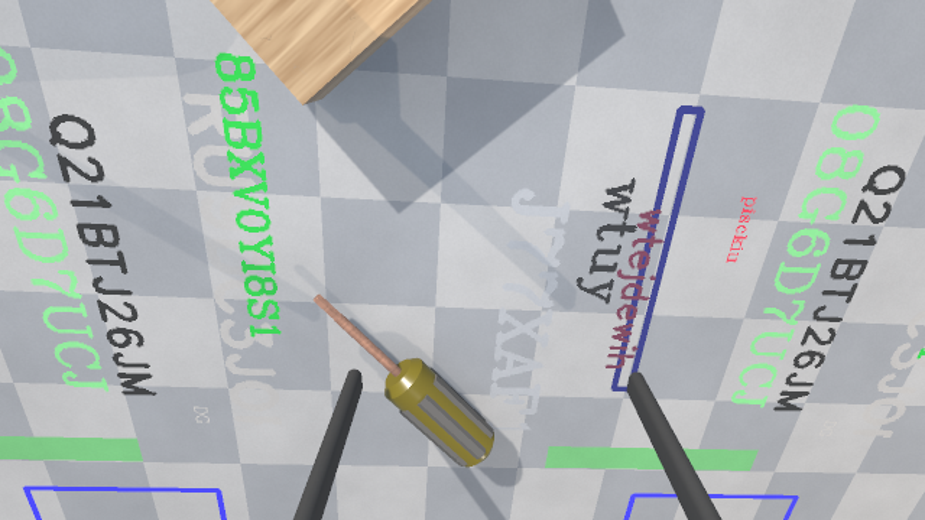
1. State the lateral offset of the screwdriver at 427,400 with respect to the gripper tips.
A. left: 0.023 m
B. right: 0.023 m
A
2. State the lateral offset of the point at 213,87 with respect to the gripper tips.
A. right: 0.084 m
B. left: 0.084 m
B
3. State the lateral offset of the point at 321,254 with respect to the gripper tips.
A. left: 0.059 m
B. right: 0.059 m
A
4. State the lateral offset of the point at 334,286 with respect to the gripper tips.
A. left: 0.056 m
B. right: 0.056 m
A
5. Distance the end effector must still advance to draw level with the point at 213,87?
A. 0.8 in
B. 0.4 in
A
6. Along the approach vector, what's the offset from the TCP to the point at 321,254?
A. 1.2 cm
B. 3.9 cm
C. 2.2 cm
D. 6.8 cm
C
